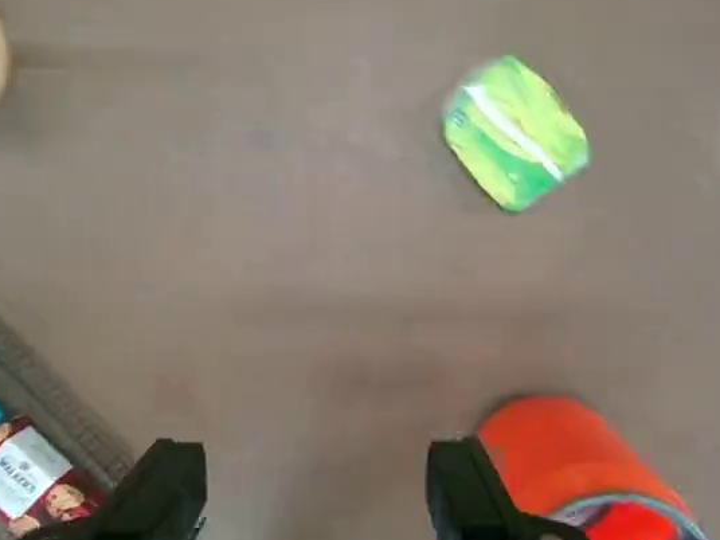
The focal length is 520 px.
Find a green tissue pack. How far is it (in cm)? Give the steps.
Location: (513, 133)
Opposite edges: (468, 74), (553, 187)
Size in the image = √((553 − 468)² + (187 − 74)²) = 141 px
Actual size ≈ 14.2 cm
Distance from the camera = focal length × actual size ÷ size in the image = 520 × 14.2 ÷ 141 = 52.4 cm
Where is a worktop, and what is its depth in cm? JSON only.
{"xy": [255, 226], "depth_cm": 59.4}
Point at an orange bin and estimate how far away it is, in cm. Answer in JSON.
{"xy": [578, 476], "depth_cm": 43.8}
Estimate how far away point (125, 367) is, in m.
0.631
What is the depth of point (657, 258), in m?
0.578
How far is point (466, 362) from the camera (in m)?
0.608
